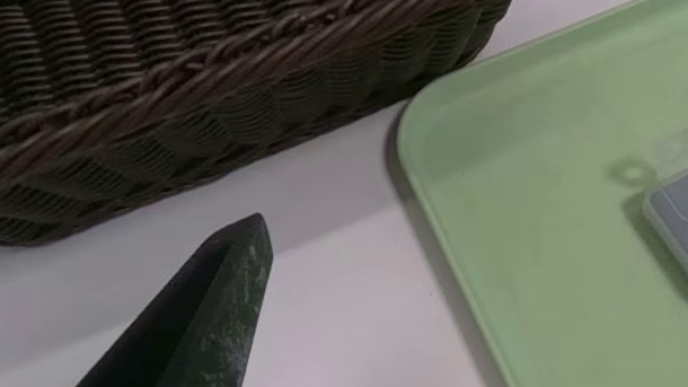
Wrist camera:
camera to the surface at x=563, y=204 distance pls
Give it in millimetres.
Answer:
297 mm.
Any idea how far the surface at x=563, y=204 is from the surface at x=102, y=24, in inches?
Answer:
9.3 in.
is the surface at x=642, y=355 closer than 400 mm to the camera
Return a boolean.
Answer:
True
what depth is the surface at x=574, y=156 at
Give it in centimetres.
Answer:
30.7 cm.
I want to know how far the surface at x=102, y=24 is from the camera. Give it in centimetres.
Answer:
38.3 cm.
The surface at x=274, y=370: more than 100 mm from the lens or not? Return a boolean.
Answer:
True
